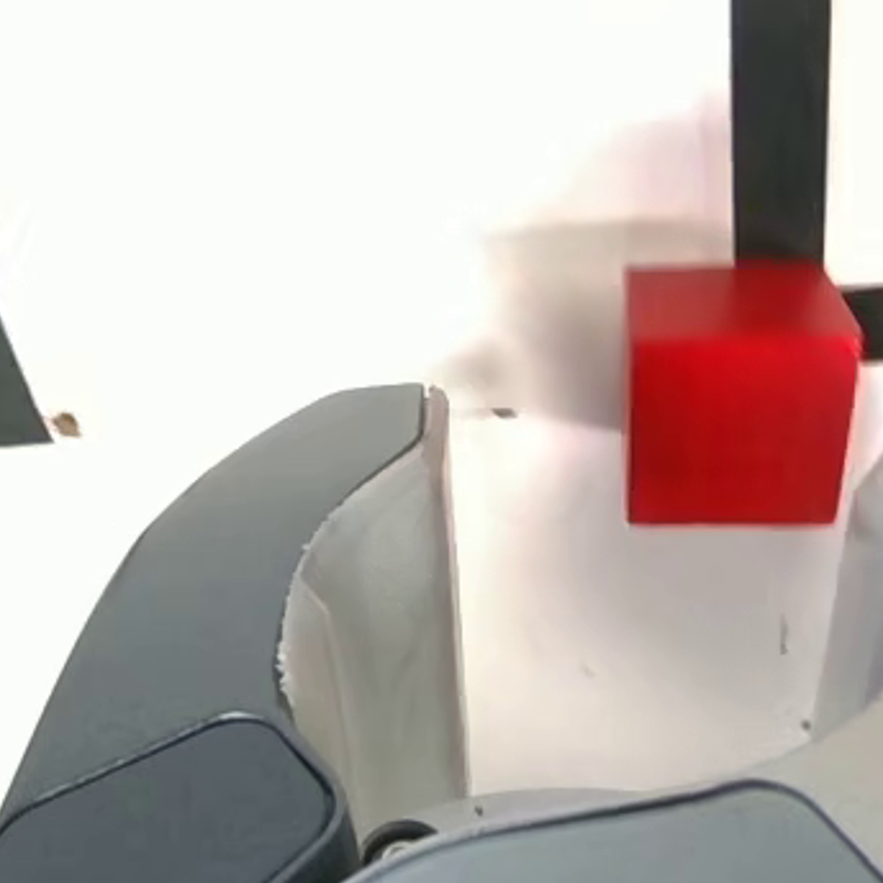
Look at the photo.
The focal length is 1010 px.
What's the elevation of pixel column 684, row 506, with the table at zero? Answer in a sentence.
Measured up from the table, pixel column 684, row 506 is at 4.2 cm.
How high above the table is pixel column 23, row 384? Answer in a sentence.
Relative to the table, the height of pixel column 23, row 384 is 0.0 cm.
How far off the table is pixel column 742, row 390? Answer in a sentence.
Pixel column 742, row 390 is 4.2 cm above the table.
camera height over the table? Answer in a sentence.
The camera is 21.0 cm above the table.
